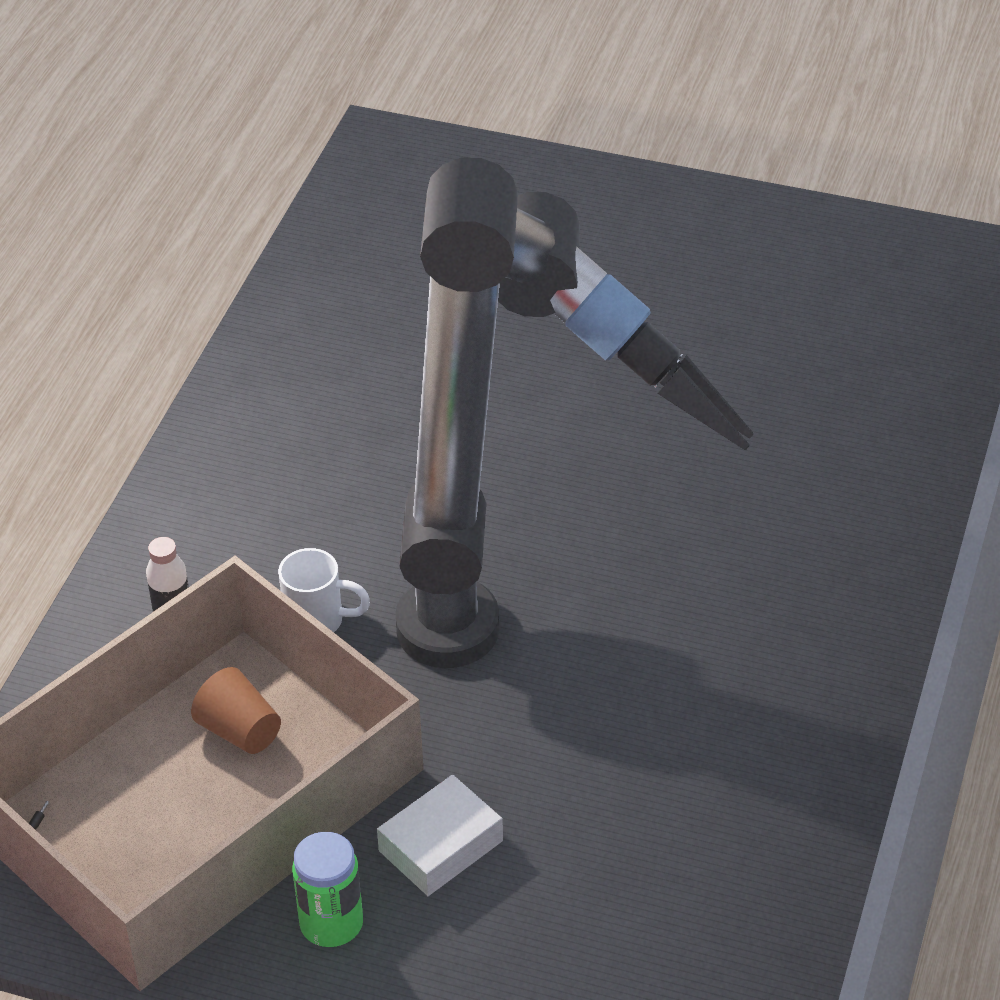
How far into the scene is the box @ [440, 835], counting from the camera? Answer in a sentence.
Its depth is about 2.66 m.
How far into the scene is the jar @ [327, 889], counting from the camera? Answer in a sentence.
Its depth is about 2.54 m.
How far into the scene is the mug @ [319, 586], counting from the camera? Answer in a sentence.
Its depth is about 2.93 m.
How far into the scene is the cup @ [236, 711], counting from the camera? Answer in a sentence.
Its depth is about 2.74 m.
How far into the scene is pixel [202, 771], counting from the camera? Answer in a sentence.
Its depth is about 2.77 m.
How far into the scene is pixel [737, 382], counting from the camera? Answer in a sentence.
Its depth is about 3.19 m.
Estimate the real-world distance between the cup @ [236, 711] and the jar @ [327, 889]. Answer in a sentence.
They're about 0.29 m apart.
